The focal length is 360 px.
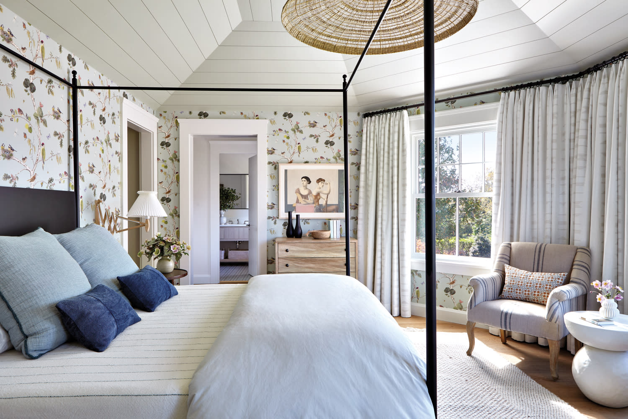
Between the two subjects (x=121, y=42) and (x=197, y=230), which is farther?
(x=197, y=230)

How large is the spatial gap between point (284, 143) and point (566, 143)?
2832 mm

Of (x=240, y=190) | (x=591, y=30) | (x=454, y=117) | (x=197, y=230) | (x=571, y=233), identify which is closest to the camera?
(x=591, y=30)

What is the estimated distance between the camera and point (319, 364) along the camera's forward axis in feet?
3.86

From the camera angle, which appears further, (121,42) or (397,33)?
(121,42)

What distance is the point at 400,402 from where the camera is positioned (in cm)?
115

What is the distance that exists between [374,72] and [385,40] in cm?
154

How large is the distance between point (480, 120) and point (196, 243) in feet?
13.0

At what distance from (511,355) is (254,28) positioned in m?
3.54

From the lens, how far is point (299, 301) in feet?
5.30

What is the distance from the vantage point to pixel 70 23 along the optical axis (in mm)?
2295

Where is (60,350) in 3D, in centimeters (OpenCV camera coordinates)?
(-97, 54, 137)

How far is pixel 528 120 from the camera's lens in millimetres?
3252

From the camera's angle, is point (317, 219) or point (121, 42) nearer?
point (121, 42)

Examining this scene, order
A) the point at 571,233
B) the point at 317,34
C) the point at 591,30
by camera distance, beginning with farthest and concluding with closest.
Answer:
the point at 571,233 > the point at 591,30 > the point at 317,34

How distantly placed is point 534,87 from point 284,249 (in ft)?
9.40

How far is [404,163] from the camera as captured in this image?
3.93 meters

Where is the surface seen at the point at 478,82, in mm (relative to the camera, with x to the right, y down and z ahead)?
(1603, -1236, 3494)

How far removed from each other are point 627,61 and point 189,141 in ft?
13.4

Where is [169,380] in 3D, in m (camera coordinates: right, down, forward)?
(-0.47, 0.55, 1.15)

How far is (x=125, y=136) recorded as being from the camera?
11.3ft

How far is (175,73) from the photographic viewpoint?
355cm

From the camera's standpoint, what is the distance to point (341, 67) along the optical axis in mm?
3668
